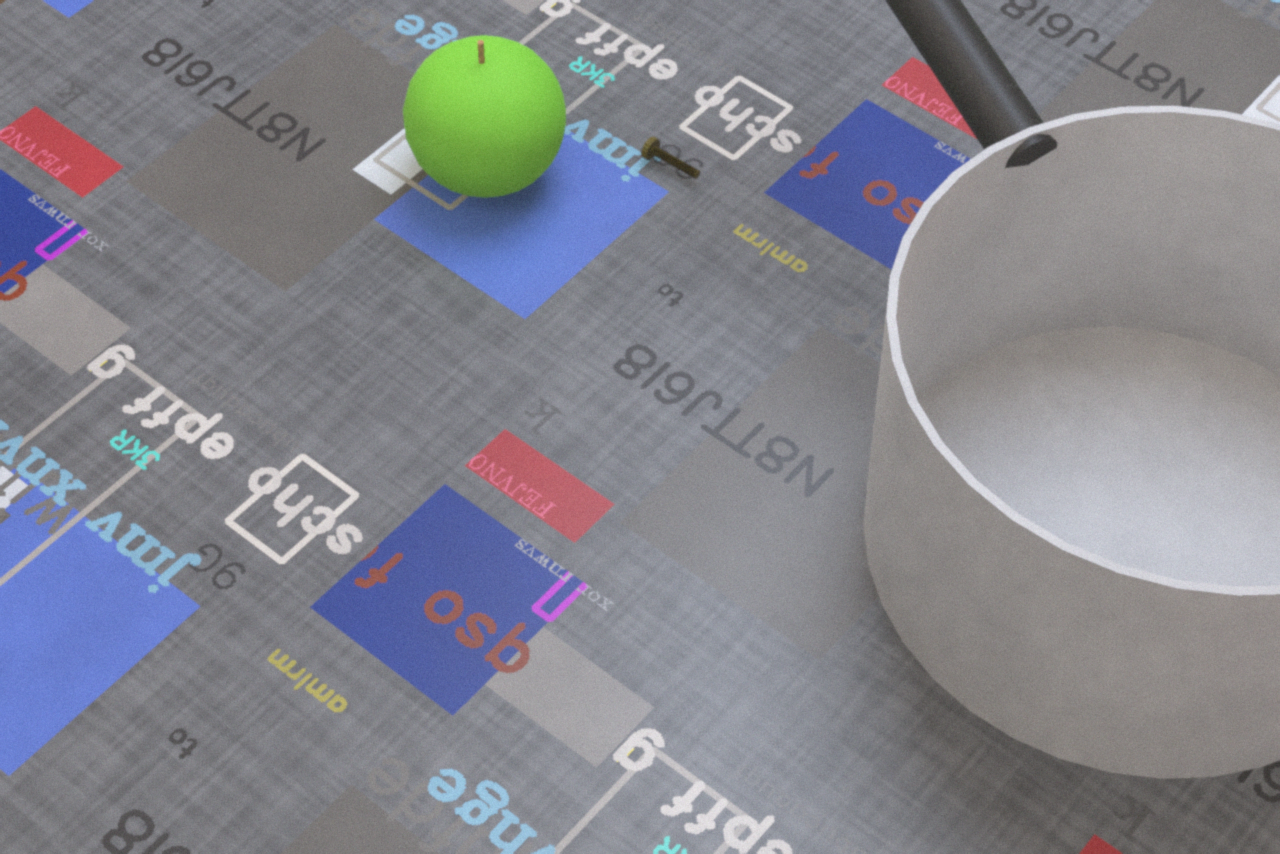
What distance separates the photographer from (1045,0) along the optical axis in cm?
99.9

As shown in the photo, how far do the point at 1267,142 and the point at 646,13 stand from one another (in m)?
0.297

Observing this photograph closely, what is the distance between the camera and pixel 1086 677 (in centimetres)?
73.1

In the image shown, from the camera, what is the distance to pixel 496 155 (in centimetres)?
88.6

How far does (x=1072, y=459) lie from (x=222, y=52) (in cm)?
39.2

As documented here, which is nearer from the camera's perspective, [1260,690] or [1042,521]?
[1260,690]

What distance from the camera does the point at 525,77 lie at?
2.915 ft

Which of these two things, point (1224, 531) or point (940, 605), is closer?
point (940, 605)

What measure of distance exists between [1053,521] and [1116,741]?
0.329ft

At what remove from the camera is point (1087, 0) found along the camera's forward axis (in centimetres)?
99.9

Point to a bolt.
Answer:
(656, 151)

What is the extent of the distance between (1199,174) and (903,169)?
0.494 ft

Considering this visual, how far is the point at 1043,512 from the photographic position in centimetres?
83.1

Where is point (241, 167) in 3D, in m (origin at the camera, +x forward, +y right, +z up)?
(0.933, -0.159, 0.104)

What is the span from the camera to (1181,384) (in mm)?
867

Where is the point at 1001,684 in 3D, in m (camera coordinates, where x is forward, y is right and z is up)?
(0.761, 0.118, -0.084)

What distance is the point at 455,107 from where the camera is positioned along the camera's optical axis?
0.881 m

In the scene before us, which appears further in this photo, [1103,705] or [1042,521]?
[1042,521]
